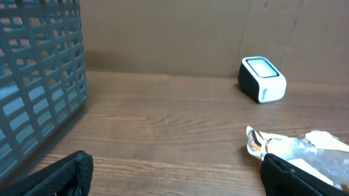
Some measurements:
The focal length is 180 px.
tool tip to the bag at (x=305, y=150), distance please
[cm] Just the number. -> 30.3
